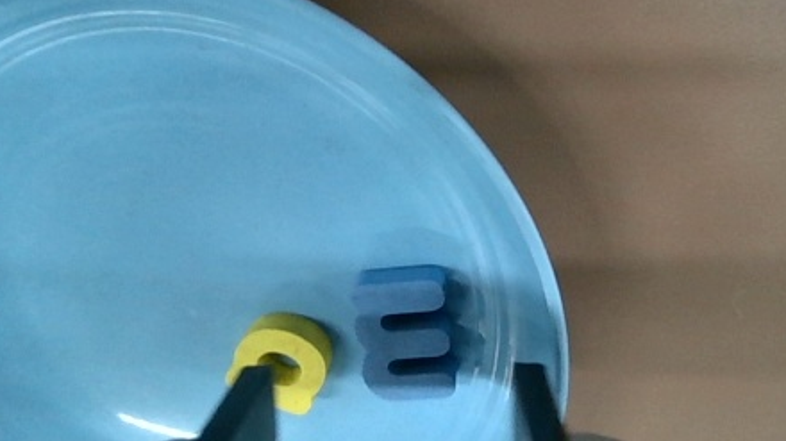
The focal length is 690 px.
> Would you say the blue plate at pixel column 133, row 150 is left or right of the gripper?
left
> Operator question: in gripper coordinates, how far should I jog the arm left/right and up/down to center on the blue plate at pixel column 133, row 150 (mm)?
left 64, then up 58
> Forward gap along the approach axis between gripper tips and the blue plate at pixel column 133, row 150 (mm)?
10
